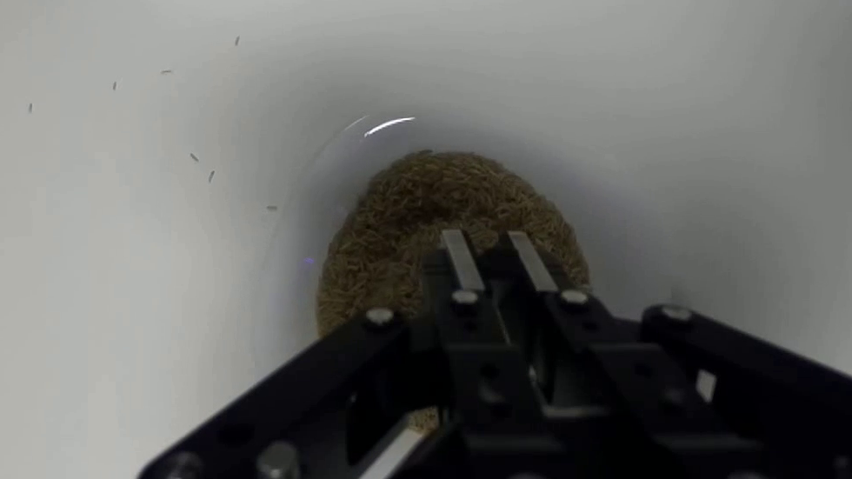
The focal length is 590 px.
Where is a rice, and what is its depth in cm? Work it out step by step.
Location: (366, 264)
Endpoints: (327, 252), (558, 208)
Size in the image = √((558 - 327)² + (252 - 208)²) = 235 px
Actual size ≈ 13.6 cm
Distance = focal length · actual size / size in the image = 590 · 13.6 / 235 = 34.1 cm
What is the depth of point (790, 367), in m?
0.104
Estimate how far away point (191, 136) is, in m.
0.409
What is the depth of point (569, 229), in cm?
34.1
